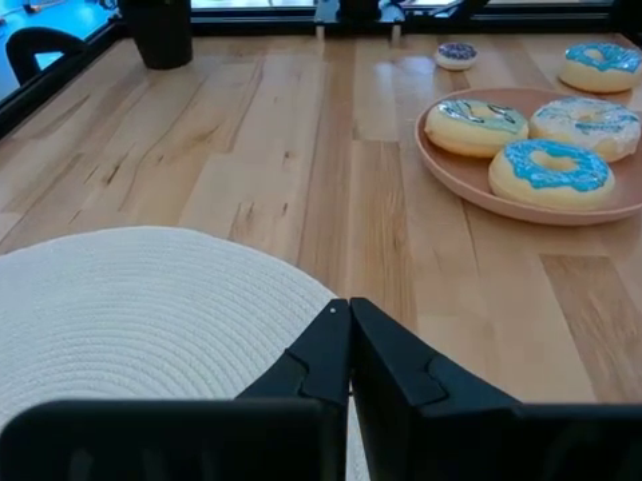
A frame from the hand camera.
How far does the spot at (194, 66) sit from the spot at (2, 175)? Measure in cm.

Approx. 27.6 cm.

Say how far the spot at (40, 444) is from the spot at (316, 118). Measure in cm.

Approx. 43.7 cm.

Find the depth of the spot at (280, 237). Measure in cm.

Approx. 31.6 cm.

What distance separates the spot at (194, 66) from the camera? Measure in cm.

Approx. 56.2 cm.

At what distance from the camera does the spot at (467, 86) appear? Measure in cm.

Approx. 49.1 cm.

